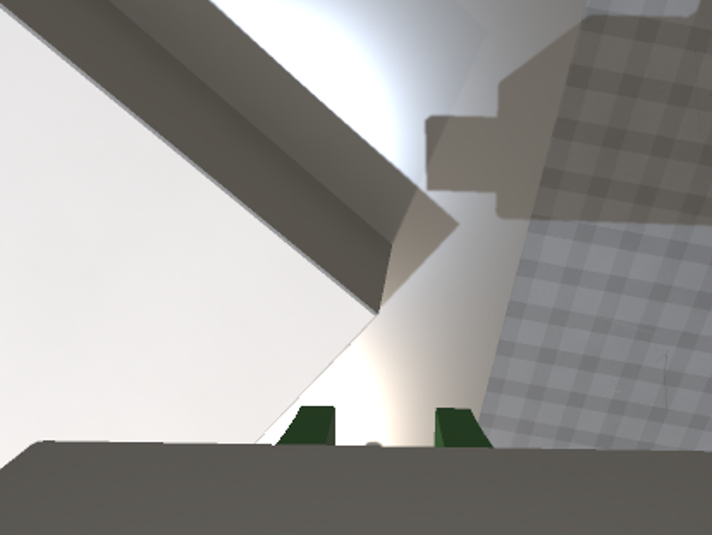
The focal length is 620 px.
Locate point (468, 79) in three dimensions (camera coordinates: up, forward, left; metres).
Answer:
(0.069, 0.238, -0.042)

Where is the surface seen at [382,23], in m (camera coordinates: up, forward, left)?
(0.088, 0.236, -0.010)

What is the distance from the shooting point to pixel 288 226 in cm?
19.2

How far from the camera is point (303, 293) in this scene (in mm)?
188

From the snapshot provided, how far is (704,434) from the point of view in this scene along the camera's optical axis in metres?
0.27

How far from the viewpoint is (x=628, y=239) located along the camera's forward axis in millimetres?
250

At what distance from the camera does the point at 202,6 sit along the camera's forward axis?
0.24 metres

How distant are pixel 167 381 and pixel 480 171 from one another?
0.14 m

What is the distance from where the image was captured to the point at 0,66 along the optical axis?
177 millimetres

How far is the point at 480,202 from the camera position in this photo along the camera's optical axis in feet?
0.82

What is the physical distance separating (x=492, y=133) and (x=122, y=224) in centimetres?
13.9

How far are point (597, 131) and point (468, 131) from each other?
49mm

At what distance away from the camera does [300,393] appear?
198mm

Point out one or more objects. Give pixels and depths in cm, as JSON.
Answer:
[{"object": "box", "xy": [57, 217], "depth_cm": 18.9}]
